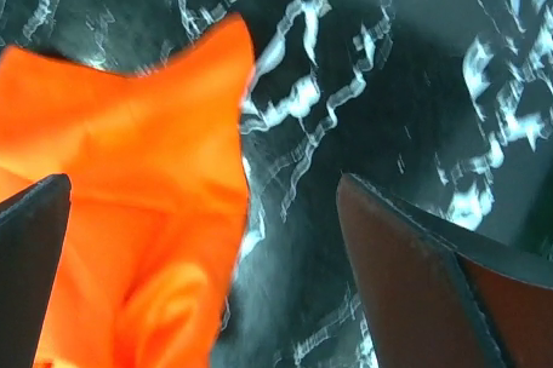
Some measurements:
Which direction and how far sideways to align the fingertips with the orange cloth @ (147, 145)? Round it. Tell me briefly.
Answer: It's 3 centimetres to the left.
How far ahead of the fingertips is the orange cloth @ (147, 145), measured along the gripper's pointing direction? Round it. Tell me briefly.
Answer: Close to 7 centimetres.
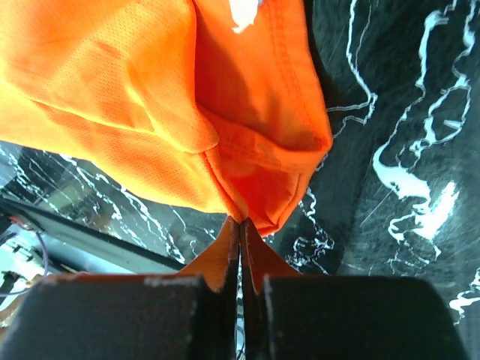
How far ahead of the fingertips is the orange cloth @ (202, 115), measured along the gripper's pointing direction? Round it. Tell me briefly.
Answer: Close to 2 centimetres.
